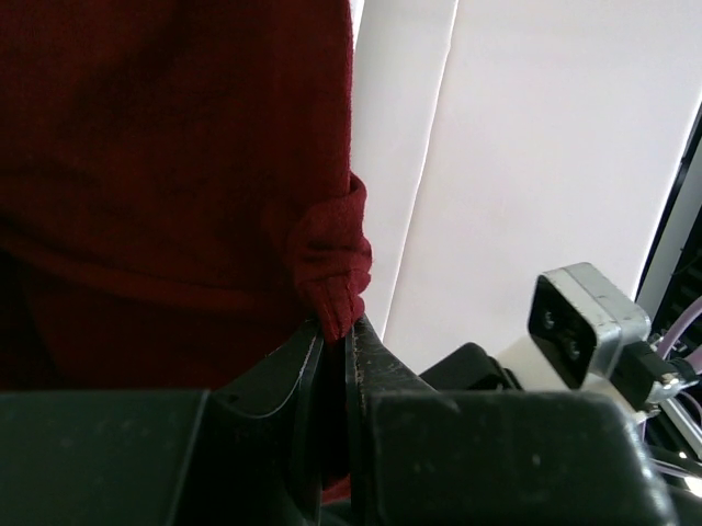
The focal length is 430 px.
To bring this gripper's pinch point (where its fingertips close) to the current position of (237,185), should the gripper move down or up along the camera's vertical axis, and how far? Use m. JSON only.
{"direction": "up", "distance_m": 0.050}

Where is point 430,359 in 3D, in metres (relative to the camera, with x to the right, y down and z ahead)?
(0.150, 0.178, 0.841)

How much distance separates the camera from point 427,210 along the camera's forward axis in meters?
0.760

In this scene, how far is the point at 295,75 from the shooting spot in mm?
150

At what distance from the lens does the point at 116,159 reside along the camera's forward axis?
0.176 m

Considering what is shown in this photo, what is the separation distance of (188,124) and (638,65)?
706 millimetres

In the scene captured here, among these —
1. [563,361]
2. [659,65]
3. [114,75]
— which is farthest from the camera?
[659,65]

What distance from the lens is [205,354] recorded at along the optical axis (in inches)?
7.01

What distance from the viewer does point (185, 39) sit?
17.1cm

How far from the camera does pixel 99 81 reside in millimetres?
172

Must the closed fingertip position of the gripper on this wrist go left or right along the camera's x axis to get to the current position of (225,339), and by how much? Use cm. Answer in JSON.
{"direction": "left", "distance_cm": 4.7}

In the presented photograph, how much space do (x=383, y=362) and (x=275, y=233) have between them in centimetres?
7.9

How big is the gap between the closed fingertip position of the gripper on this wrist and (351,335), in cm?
3.6

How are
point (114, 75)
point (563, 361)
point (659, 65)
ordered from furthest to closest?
1. point (659, 65)
2. point (563, 361)
3. point (114, 75)

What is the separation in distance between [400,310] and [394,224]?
0.169m

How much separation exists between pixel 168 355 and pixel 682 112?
0.769 metres

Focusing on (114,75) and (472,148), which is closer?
(114,75)

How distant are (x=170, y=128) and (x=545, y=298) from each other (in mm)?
182

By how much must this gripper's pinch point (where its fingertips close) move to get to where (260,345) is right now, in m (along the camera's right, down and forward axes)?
(-0.031, 0.014, 0.021)

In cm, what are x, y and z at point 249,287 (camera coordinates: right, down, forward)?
(-4.1, 0.7, 17.0)

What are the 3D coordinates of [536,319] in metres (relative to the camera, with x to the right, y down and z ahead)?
(0.090, 0.025, 0.211)

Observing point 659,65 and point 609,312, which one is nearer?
point 609,312

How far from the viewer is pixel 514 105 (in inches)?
26.79

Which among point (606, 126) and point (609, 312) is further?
point (606, 126)

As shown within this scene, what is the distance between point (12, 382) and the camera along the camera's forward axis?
201 mm

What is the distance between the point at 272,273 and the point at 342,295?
0.054 m

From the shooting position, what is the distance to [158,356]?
0.183 metres
